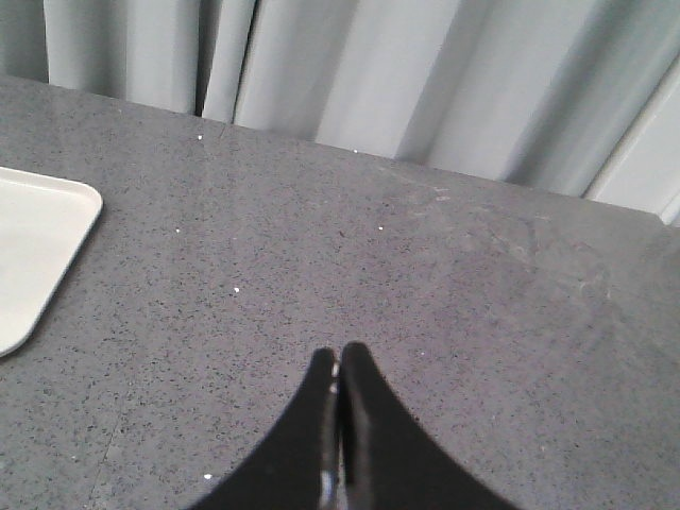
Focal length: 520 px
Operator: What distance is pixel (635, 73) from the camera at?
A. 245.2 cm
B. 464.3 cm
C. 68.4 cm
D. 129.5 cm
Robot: C. 68.4 cm
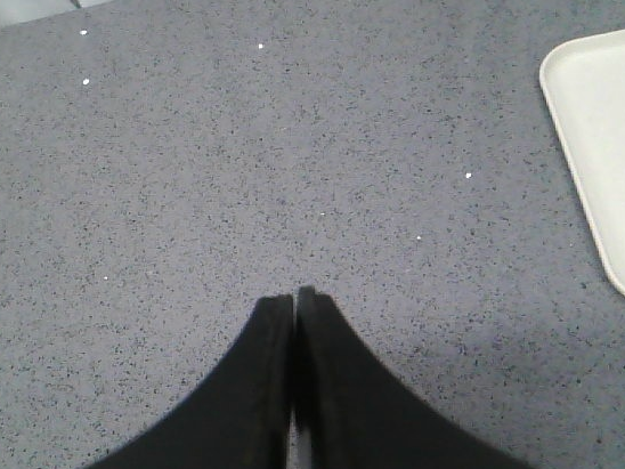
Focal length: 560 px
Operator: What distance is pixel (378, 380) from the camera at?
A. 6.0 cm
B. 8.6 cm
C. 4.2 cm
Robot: B. 8.6 cm
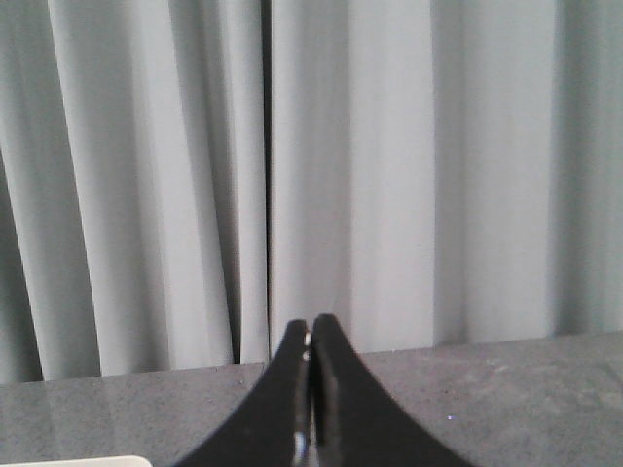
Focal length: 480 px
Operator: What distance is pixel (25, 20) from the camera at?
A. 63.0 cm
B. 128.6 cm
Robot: A. 63.0 cm
